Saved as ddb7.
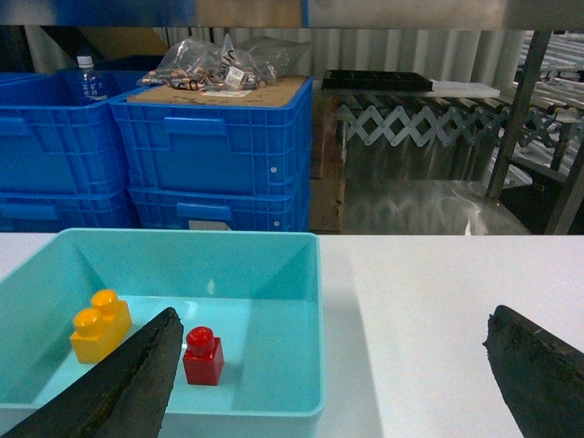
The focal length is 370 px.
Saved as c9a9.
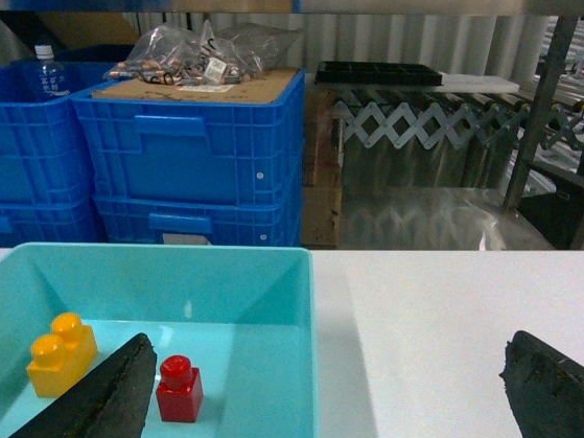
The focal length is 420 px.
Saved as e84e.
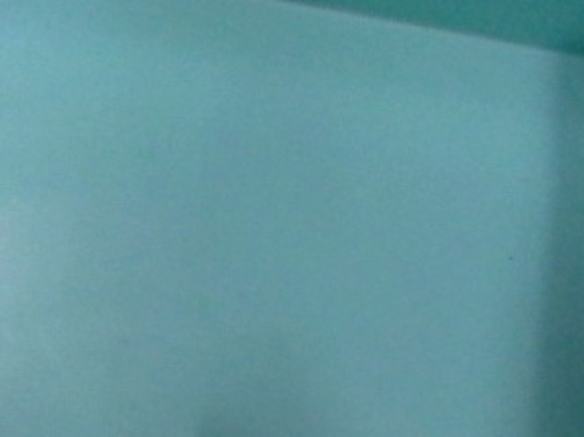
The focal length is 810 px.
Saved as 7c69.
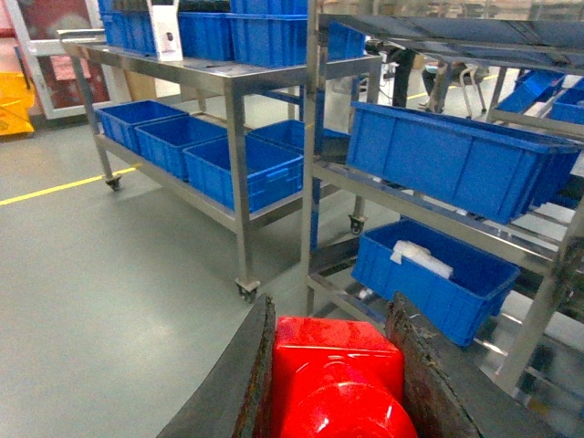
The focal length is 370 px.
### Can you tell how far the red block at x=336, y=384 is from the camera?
0.074m

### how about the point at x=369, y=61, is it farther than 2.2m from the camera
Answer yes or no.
no

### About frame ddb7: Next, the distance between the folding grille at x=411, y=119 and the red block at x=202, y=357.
1.382m

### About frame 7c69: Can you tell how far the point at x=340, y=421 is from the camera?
0.066m

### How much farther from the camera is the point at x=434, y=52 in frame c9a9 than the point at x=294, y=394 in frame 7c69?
1.964m

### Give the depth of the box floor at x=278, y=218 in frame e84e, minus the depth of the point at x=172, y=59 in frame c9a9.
-0.638m

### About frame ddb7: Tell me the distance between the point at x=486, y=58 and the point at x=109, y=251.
2.144m

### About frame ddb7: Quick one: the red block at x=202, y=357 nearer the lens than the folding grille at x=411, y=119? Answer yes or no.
yes

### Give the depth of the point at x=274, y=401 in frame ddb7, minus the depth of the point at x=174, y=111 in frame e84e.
0.189m

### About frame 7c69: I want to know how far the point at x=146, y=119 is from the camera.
2.319m

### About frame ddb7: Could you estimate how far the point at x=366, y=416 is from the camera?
0.349m

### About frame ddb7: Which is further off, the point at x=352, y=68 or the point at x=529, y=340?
the point at x=352, y=68

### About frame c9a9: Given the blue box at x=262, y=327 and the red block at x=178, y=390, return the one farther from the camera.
the blue box

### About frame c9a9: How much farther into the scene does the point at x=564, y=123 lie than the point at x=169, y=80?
0.741m

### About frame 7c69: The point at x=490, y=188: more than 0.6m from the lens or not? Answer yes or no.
yes

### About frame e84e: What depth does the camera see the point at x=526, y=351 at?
0.163m

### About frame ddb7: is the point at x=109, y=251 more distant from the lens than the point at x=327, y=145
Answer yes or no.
no

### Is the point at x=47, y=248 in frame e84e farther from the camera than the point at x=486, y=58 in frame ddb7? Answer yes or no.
no

